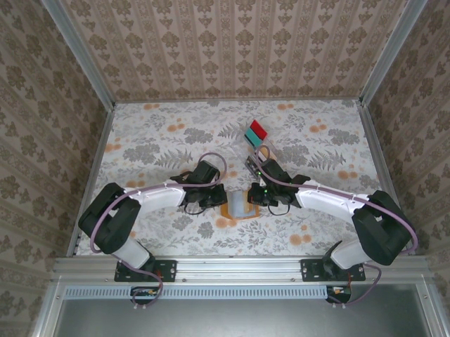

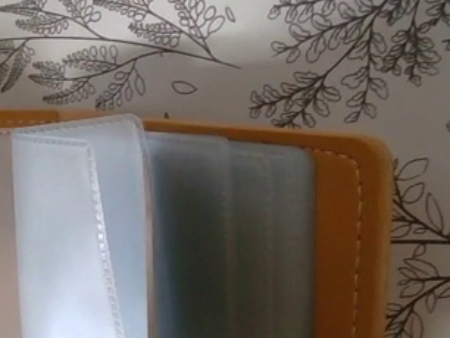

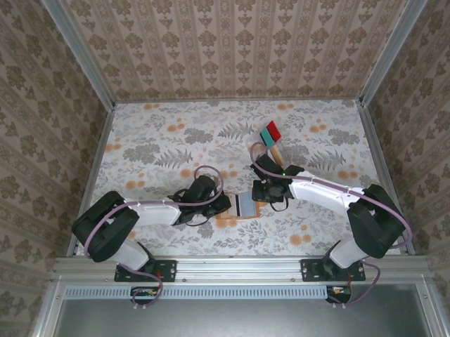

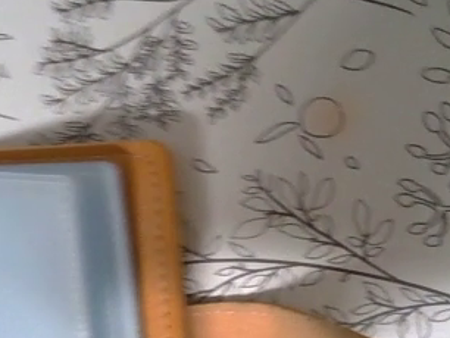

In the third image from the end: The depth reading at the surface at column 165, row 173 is 11.9cm.
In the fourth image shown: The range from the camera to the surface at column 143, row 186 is 12.7cm.
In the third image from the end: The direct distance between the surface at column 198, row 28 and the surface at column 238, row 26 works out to 1.0cm.
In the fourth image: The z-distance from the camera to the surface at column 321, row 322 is 13.5cm.
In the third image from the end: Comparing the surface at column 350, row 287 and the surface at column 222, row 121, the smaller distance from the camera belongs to the surface at column 350, row 287.
